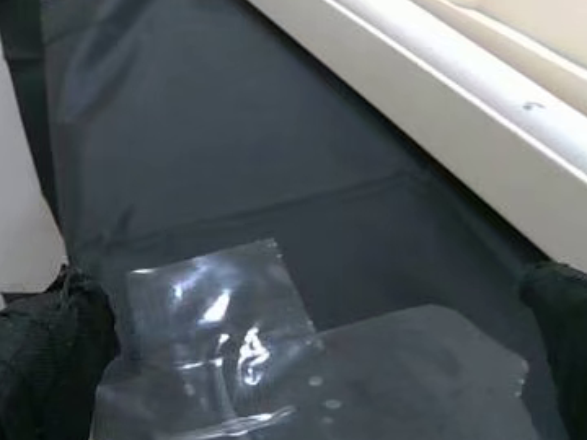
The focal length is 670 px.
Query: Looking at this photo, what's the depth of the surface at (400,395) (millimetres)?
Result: ~193 millimetres
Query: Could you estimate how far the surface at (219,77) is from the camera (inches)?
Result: ~14.0 inches
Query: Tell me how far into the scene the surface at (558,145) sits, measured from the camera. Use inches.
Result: ~9.5 inches
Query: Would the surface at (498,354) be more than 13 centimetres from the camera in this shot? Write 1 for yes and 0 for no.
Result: 1
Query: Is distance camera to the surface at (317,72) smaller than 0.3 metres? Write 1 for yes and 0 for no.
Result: 0
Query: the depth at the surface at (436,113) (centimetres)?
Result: ~28.0 centimetres
